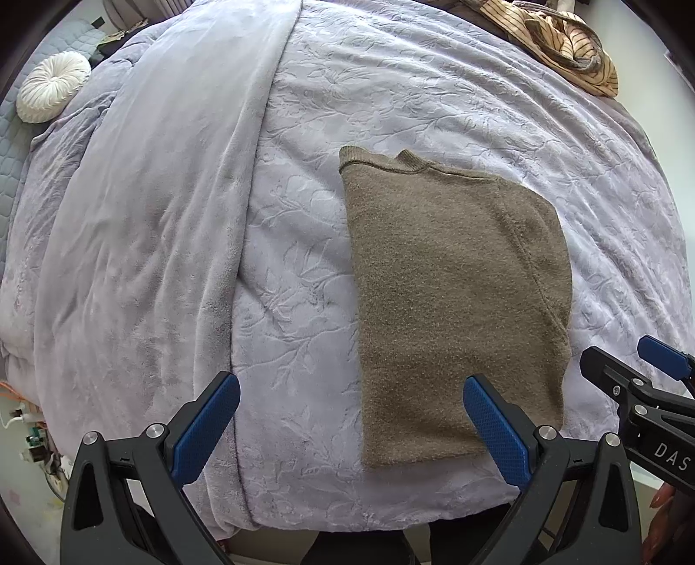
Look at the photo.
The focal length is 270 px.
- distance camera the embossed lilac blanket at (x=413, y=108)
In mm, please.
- Somewhere near 286mm.
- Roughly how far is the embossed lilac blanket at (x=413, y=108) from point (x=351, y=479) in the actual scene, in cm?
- Roughly 43.6cm.
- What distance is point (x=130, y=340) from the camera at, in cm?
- I'd say 25.1cm.
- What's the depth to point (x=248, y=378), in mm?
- Approximately 238mm.
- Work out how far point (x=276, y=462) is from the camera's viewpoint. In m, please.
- Around 0.221m.
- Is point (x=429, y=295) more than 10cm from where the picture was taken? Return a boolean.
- true
